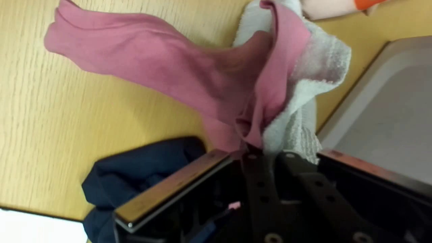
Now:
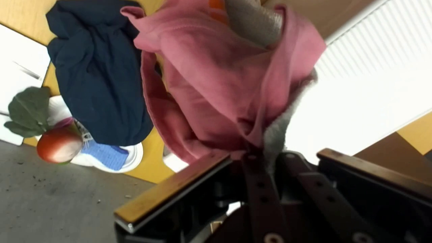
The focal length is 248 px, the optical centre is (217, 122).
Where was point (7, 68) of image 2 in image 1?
out of view
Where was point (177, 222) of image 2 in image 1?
on the gripper
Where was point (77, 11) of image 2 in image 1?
[118, 173]
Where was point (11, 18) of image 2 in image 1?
[32, 203]
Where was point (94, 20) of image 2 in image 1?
[140, 177]
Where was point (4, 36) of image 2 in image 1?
[22, 229]
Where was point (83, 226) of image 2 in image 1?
out of view
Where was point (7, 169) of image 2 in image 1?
out of view
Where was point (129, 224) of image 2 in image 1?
on the gripper
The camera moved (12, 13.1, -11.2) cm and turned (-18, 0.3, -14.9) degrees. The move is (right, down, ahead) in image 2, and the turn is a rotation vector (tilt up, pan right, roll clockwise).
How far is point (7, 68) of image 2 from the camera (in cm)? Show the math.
Same point in image 1: out of view, so can't triangulate
Estimated depth ≈ 53.6 cm
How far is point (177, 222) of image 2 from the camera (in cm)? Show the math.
Same point in image 1: it moves with the camera, so can't triangulate
Estimated depth ≈ 8.6 cm
